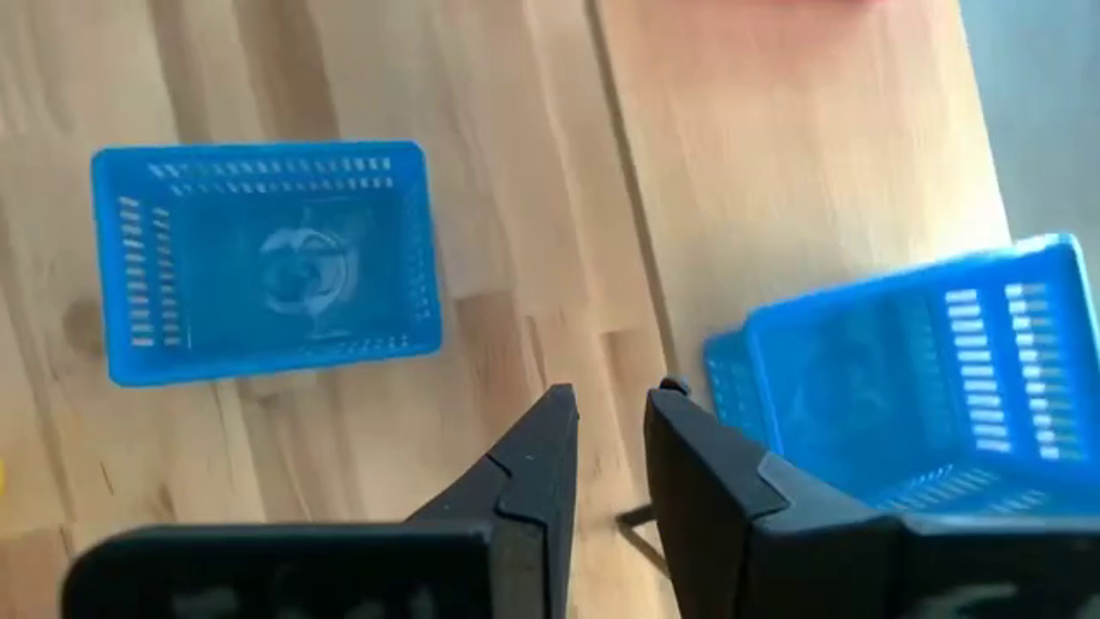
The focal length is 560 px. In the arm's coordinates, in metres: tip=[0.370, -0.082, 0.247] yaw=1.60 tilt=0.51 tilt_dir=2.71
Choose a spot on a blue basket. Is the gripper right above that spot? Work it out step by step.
Blue basket: at (268, 255)
Where the gripper would land: (480, 377)
Gap right in the picture ≈ -0.126 m
Gap up in the picture ≈ 0.071 m
Picture right, in the arm's axes = (cos(yaw), sin(yaw)) = (cos(1.60), sin(1.60)) = (-0.029, 1.000)
Picture up, in the arm's axes = (-sin(yaw), cos(yaw)) = (-1.000, -0.029)
Move = gap right × picture right + gap up × picture up = -0.126 × (-0.029, 1.000) + 0.071 × (-1.000, -0.029) = (-0.067, -0.128) m
Goal = tip + move = (0.370, -0.082) + (-0.067, -0.128) = (0.303, -0.210) m
Distance to move = √((-0.067)² + (-0.128)²) = 0.144 m
Lined up (within 0.02 m)? 0.144 ≥ 0.02, so no
